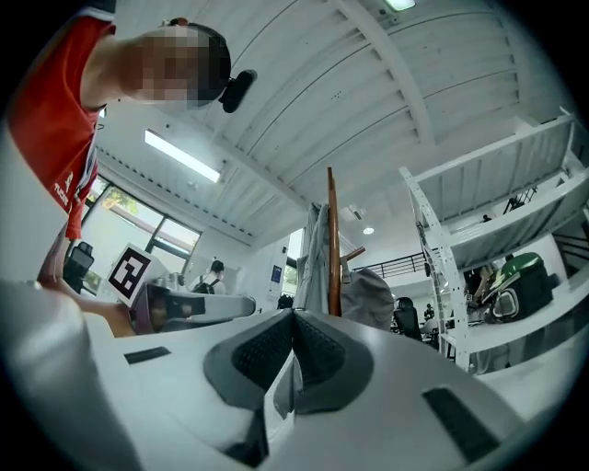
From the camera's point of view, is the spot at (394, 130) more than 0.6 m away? yes
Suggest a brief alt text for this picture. Fisheye gripper view of an indoor workspace
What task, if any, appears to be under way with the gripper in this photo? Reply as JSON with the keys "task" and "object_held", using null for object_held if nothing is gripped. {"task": "unclear, possibly approaching a stand with cloth items hanging on it", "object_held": null}
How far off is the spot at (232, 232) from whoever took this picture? 3.01 m
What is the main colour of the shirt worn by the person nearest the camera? Red
